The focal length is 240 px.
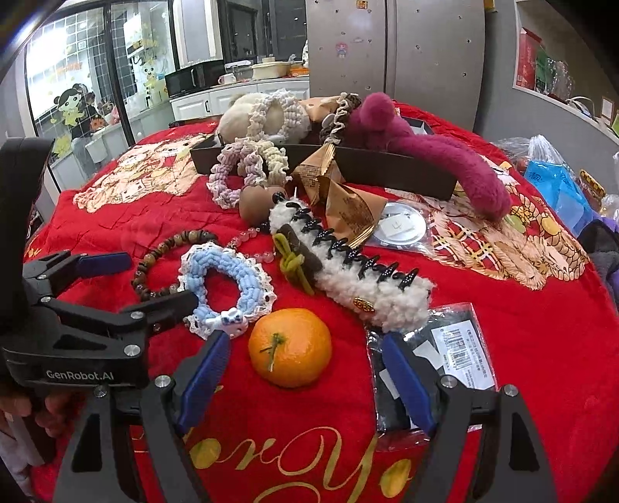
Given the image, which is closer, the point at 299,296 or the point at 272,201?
the point at 299,296

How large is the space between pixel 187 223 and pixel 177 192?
8.4 centimetres

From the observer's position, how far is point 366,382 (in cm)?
10.5

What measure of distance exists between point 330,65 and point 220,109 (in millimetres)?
1058

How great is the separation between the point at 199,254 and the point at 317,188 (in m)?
0.111

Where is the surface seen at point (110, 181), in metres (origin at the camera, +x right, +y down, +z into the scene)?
(-0.380, -0.168, 0.325)

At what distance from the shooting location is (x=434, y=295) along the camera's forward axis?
0.446ft

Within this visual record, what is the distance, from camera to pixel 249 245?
176 millimetres

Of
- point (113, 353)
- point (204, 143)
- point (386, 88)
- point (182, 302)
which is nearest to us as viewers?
point (113, 353)

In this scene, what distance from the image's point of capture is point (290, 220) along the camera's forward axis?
0.504 ft

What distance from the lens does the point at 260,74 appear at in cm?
131.4

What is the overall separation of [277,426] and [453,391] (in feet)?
0.256

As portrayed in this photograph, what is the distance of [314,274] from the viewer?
5.39 inches

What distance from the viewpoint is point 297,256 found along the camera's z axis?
0.451 ft

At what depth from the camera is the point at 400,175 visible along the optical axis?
0.694 feet

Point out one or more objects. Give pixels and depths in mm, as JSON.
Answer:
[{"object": "smooth orange tangerine", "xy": [290, 346], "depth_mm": 97}, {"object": "flat packet", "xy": [461, 348], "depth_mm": 106}]

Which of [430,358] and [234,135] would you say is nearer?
[430,358]

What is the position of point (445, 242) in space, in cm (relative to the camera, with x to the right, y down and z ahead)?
(11.2, -2.0, 16.6)
